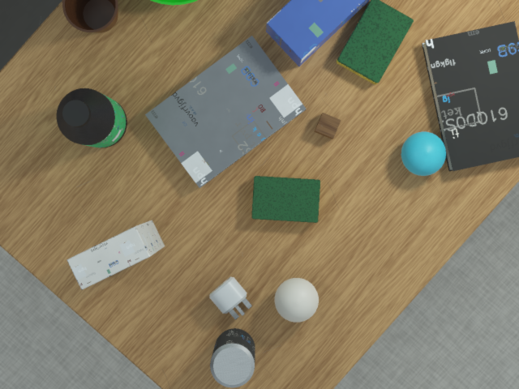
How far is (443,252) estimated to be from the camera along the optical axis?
1.377 metres

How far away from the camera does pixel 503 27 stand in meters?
1.343

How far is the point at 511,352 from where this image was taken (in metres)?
2.301

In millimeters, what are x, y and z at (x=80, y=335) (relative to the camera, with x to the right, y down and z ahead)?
(-392, 308, 2301)

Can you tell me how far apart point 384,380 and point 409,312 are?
0.159 metres

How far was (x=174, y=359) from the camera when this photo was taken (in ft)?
4.525

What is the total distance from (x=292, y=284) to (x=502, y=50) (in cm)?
40.2

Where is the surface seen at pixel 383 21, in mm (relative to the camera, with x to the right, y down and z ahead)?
(159, -222, 1344)

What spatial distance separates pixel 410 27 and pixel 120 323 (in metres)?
0.543

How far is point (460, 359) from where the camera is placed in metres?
2.301

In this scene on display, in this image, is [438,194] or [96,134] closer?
[96,134]

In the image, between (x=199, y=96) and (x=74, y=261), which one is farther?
(x=199, y=96)

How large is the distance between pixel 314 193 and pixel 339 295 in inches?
5.55

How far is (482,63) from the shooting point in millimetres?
1344

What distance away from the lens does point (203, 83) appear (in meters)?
1.349

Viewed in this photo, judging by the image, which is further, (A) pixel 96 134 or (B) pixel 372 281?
(B) pixel 372 281

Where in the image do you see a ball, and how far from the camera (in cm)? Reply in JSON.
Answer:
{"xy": [423, 153], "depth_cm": 131.8}

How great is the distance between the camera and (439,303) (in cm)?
230.0
